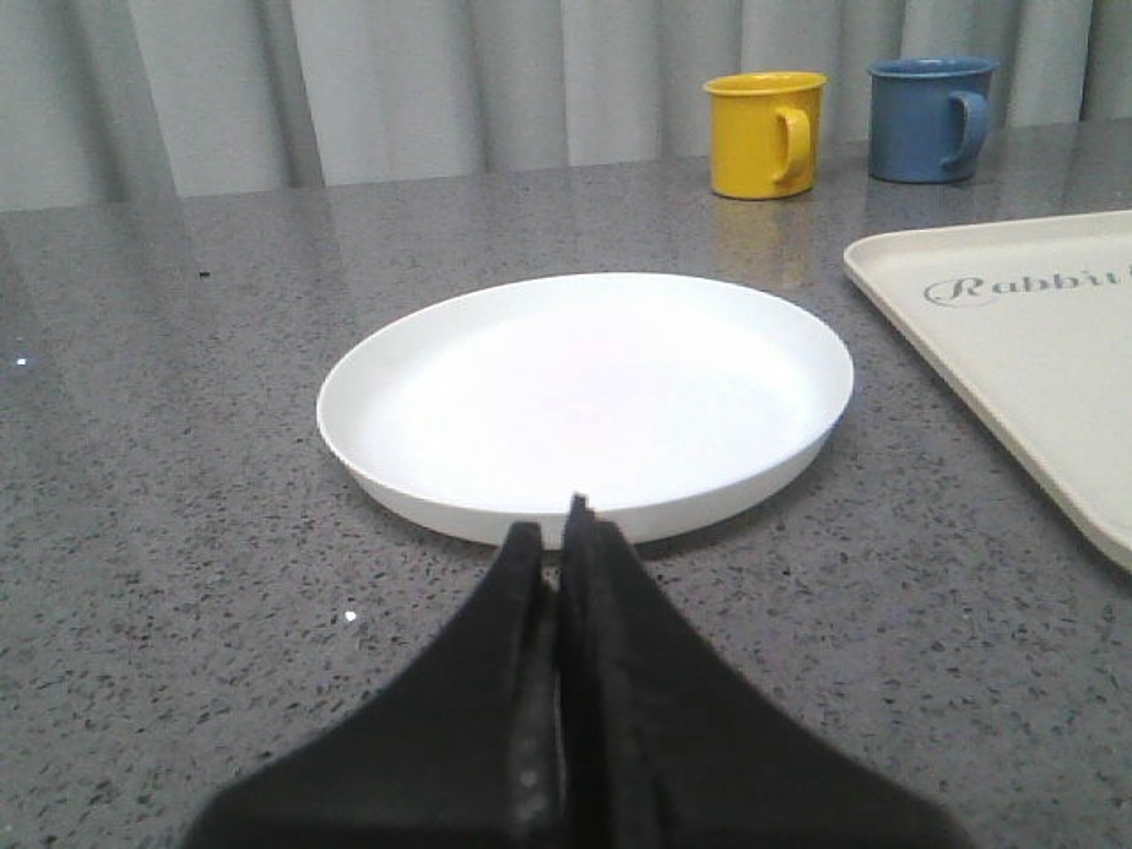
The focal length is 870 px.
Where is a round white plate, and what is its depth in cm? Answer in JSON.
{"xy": [584, 398], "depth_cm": 32.6}
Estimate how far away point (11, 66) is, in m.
0.66
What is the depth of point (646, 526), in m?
0.24
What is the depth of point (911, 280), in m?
0.40
